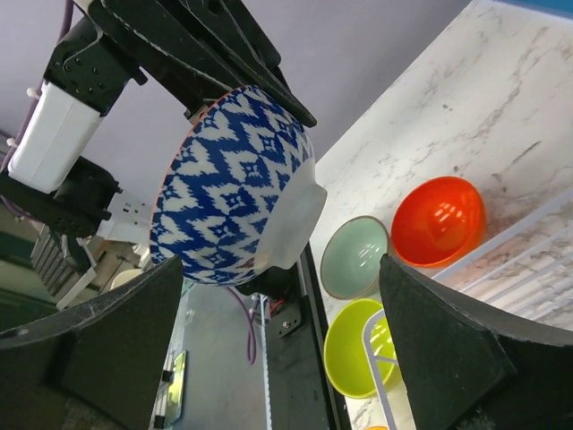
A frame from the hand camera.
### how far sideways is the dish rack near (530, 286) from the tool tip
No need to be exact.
24 centimeters to the right

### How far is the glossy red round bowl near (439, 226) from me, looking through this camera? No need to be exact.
about 42 centimeters

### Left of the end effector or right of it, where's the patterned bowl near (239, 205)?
left

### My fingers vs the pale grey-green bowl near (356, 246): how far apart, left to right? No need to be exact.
11 centimeters to the right

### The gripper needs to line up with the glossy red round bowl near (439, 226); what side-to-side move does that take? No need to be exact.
19 centimeters to the right

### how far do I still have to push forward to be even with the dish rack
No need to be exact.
about 9 centimeters

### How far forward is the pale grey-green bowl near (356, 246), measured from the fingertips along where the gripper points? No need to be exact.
about 22 centimeters

